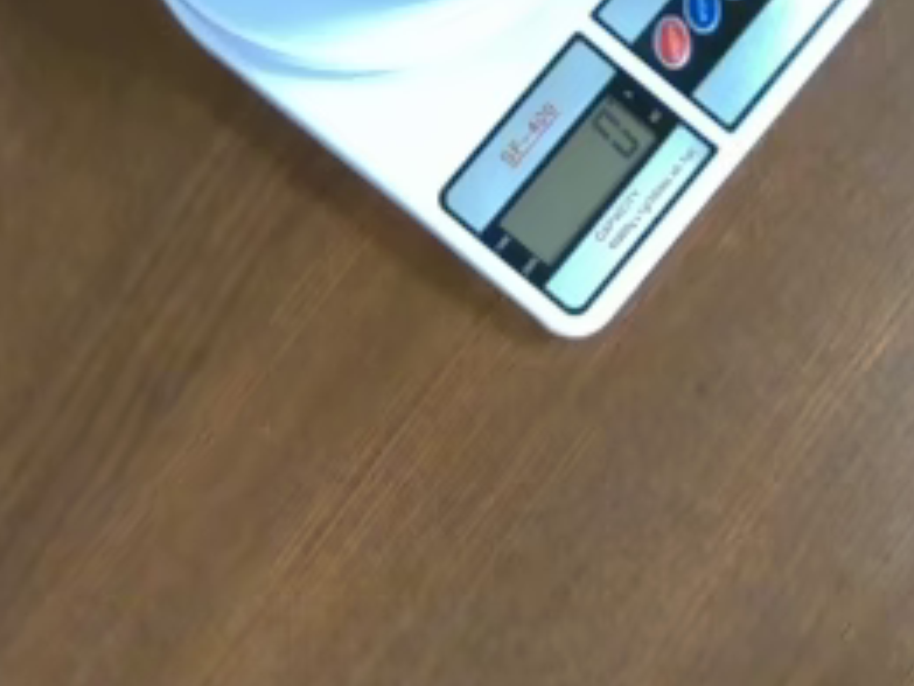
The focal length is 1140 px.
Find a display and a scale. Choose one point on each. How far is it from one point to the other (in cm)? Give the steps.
Display: at (607, 148), depth ≈ 34.2 cm
Scale: at (551, 99), depth ≈ 34.1 cm
Gap across the image ≈ 2.2 cm
Depth gap = 34.2 - 34.1 = 0.1 cm
Straight-line distance = √(gap across the image² + depth gap²) = √(2.2² + 0.1²) = 2.2 cm
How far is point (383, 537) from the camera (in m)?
0.34
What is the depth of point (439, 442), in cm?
34.9
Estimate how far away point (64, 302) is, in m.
0.36
